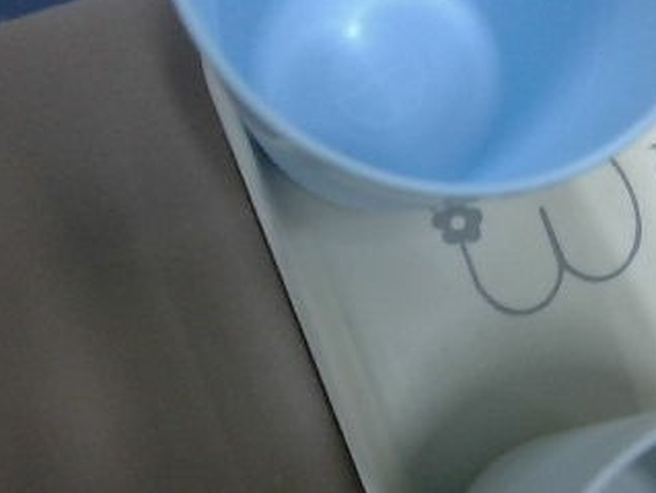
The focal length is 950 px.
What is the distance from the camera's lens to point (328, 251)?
0.667 ft

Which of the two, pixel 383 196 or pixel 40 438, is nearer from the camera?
pixel 383 196

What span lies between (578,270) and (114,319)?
0.327 ft

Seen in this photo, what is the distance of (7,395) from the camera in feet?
0.644

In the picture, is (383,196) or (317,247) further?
(317,247)

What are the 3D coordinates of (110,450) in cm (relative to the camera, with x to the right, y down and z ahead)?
(-4.4, 4.2, 19.6)

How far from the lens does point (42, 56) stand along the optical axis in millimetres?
204

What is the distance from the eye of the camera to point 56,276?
200mm

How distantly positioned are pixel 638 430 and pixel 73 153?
0.416 feet

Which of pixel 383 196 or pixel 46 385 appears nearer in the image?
pixel 383 196

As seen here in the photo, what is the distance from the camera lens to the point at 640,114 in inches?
4.94

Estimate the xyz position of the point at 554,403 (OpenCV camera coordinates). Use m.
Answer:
(0.049, 0.034, 0.203)

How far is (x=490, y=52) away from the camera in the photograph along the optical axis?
0.671 feet

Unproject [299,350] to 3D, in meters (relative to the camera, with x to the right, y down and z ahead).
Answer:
(-0.006, 0.022, 0.201)

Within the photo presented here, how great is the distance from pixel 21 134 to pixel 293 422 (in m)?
0.080

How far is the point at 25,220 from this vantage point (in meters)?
0.200

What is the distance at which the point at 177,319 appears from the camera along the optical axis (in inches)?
7.89

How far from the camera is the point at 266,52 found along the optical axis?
20.1cm

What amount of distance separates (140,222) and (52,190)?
0.019 m

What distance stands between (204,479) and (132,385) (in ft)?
0.080

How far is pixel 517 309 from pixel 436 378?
0.077 ft
